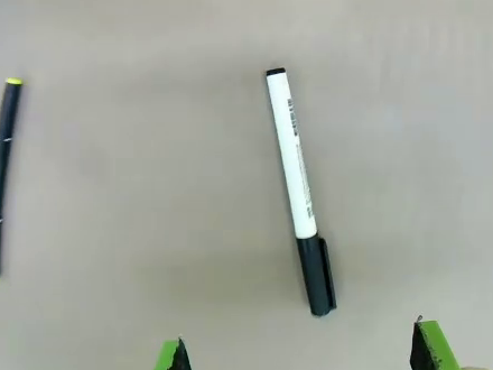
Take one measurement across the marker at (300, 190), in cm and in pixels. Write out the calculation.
True size ≈ 13.8 cm
Endpoints: (277, 68), (325, 314)
Size in the image = sqrt((325 - 277)^2 + (314 - 68)^2) = 251 px
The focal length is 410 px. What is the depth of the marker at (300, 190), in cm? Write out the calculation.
Depth = focal length * true size / size in the image = 410 * 13.8 / 251 = 22.5 cm
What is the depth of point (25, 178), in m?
0.207
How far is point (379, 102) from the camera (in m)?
0.205
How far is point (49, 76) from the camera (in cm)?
19.2
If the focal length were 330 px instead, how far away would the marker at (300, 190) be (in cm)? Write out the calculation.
Depth = focal length * true size / size in the image = 330 * 13.8 / 251 = 18.1 cm
